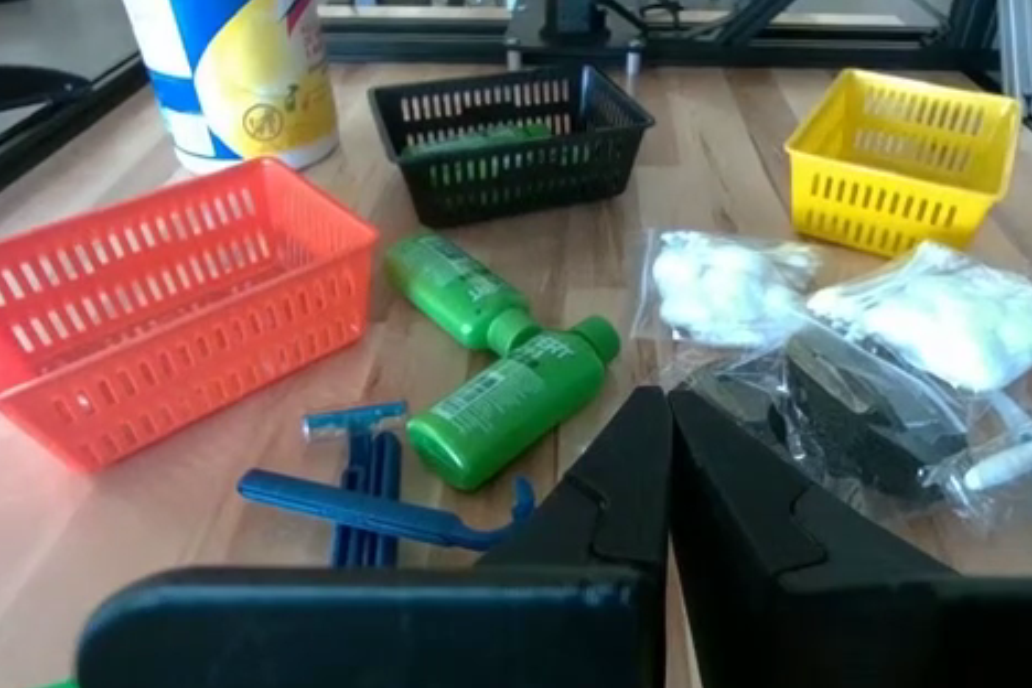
If this picture were projected onto a screen, which side would the orange bin at (146,307) be on for the audience in front: right or left?
A: right
B: left
B
Is it true that the orange bin at (146,307) is anywhere but the right half of the image?
A: yes
B: no
A
